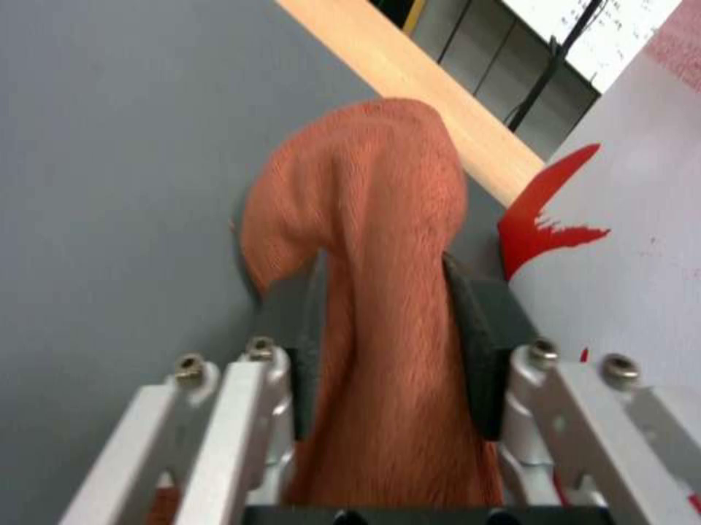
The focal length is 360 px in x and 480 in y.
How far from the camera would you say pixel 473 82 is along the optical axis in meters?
2.37

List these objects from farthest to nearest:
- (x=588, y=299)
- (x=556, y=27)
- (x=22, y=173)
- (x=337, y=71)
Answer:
(x=556, y=27) → (x=337, y=71) → (x=588, y=299) → (x=22, y=173)

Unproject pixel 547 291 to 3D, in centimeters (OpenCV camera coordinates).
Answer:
(12.2, 1.2, 21.8)

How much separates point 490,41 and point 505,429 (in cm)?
254.6

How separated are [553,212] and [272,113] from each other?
0.668ft

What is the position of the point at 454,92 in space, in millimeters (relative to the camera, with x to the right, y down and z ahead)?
(166, -207, 564)

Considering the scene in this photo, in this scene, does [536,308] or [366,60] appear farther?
[366,60]

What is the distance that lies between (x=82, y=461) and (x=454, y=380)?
4.24 inches

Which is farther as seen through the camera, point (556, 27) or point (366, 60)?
point (556, 27)

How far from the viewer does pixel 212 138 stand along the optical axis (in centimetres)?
20.6

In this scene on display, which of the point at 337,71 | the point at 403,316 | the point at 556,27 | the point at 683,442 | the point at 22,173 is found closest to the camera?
the point at 683,442

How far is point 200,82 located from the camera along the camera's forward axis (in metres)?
0.23

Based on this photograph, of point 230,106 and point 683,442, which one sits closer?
point 683,442

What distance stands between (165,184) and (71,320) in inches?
2.64

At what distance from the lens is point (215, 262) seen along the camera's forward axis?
0.16 metres

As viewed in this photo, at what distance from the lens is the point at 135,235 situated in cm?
14.8

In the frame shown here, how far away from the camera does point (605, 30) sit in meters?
1.95

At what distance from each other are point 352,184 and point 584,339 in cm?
13.8

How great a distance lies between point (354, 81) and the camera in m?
0.37

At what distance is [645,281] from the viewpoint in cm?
16.1

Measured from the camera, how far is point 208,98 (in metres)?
0.22

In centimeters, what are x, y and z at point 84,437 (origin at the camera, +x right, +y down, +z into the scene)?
(-7.9, 3.9, 10.5)

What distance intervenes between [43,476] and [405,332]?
0.10 m
